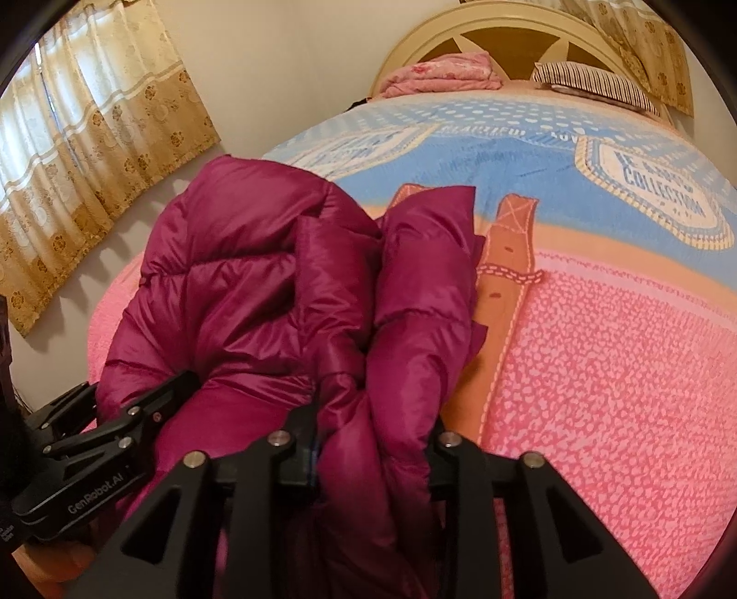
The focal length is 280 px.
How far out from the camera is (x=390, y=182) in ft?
1.03

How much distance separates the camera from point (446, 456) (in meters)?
0.07

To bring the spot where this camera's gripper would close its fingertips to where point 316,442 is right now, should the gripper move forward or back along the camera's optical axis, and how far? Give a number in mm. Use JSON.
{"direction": "back", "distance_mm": 43}

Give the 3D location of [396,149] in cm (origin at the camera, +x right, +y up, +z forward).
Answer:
(5.7, 26.5, 39.5)

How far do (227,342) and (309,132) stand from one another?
0.89 metres

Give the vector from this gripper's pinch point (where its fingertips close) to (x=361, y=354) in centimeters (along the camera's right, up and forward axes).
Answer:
(-0.1, 2.1, -1.7)

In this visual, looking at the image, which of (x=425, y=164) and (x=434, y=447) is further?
(x=425, y=164)

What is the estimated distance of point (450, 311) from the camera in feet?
0.34

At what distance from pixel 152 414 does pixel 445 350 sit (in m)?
0.15

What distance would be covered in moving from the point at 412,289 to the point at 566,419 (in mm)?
87

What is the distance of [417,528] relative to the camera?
0.07 metres

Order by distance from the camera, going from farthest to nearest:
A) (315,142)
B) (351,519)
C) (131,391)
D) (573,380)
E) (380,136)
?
(315,142) → (380,136) → (131,391) → (573,380) → (351,519)

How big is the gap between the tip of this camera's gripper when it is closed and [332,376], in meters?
0.03

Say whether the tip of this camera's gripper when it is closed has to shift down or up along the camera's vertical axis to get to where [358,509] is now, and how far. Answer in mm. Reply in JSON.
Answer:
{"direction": "down", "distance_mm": 24}

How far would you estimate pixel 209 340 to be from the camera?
0.455 ft

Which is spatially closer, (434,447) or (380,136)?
(434,447)

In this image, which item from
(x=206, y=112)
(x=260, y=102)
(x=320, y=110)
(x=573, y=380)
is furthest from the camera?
(x=320, y=110)

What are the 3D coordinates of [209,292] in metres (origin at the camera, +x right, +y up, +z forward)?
(-0.085, 0.013, 0.143)

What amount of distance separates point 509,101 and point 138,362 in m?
1.03

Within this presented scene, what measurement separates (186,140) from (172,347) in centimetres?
155.7

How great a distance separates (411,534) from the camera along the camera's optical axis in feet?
0.24

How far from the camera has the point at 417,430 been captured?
0.08 m

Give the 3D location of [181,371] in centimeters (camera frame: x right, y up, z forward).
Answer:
(-10.7, -3.3, 14.3)

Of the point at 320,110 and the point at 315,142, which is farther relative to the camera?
the point at 320,110

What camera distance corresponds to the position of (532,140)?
330 mm

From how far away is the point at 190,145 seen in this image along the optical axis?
112.0cm

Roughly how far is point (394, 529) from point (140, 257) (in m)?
0.68
